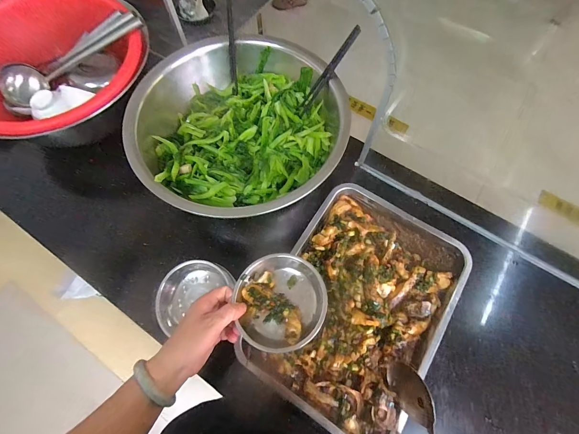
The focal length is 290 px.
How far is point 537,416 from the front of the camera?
48.8 cm

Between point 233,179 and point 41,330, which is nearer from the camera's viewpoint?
point 233,179

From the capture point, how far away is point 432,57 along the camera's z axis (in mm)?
2166

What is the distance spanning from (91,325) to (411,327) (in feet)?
4.94

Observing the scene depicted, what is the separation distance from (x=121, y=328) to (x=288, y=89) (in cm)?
150.7

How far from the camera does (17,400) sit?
52.11 inches

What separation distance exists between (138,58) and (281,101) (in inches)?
13.08

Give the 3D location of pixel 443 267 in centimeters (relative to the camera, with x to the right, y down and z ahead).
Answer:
(30.2, 9.9, 56.0)

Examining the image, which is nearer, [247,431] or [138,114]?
[247,431]

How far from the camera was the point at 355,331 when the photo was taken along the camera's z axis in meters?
0.49

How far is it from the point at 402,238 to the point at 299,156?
268 millimetres

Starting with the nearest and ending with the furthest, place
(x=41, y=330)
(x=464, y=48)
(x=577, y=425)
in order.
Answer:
(x=577, y=425)
(x=41, y=330)
(x=464, y=48)

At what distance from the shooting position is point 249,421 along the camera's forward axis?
49.0 centimetres

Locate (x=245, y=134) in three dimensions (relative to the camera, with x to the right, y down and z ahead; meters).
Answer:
(-0.095, -0.181, 0.625)

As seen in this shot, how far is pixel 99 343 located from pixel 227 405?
4.228 ft

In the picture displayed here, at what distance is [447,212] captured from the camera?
631 millimetres

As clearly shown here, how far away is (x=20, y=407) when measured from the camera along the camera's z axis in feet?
4.38

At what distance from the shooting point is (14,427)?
53.48 inches

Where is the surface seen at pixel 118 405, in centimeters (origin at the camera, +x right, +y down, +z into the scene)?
(-20.0, 22.0, 33.5)

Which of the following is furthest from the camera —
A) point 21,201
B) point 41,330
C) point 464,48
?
point 464,48

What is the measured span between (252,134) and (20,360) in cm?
154.9

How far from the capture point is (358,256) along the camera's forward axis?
1.792 feet

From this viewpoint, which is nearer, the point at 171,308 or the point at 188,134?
the point at 171,308
